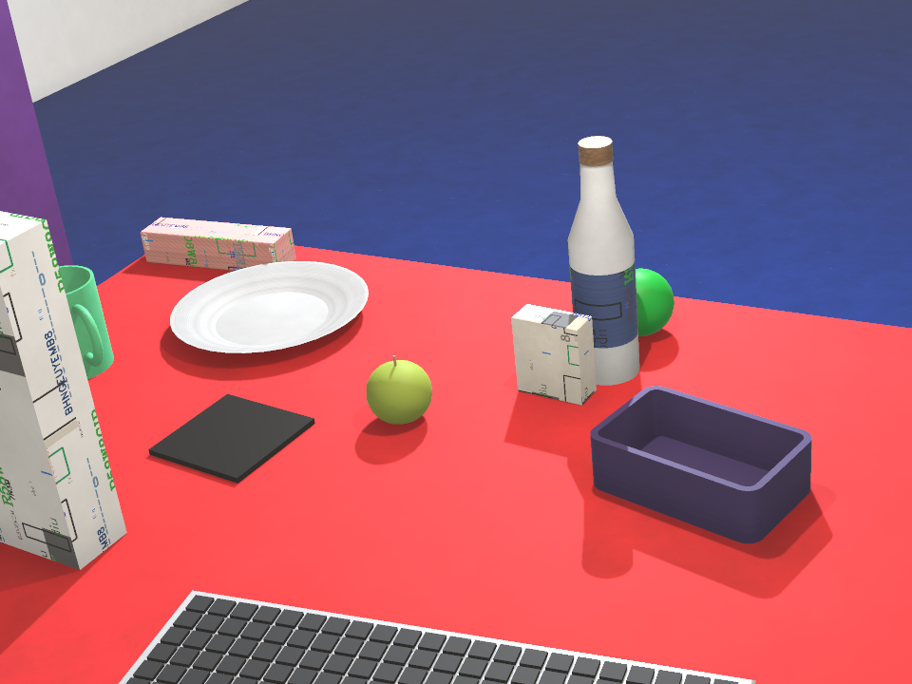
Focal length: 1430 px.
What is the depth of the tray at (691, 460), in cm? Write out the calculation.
Actual span: about 17.9 cm
Edge pixels: (591, 430), (805, 496)
Apparent span = sqrt((805 - 591)^2 + (496 - 430)^2) = 224 px
Distance from the camera = focal length * actual span / apparent span = 1430 * 17.9 / 224 = 114.3 cm
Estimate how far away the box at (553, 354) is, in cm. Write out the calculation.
Actual span: about 8.5 cm
Edge pixels: (551, 309), (556, 399)
Apparent span = sqrt((556 - 551)^2 + (399 - 309)^2) = 90 px
Distance from the camera = focal length * actual span / apparent span = 1430 * 8.5 / 90 = 135.1 cm
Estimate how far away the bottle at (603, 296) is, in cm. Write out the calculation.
Actual span: about 23.6 cm
Edge pixels: (595, 136), (608, 384)
Apparent span = sqrt((608 - 595)^2 + (384 - 136)^2) = 248 px
Distance from the camera = focal length * actual span / apparent span = 1430 * 23.6 / 248 = 136.1 cm
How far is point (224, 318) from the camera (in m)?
1.541
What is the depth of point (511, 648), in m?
1.007
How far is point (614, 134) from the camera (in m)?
3.694
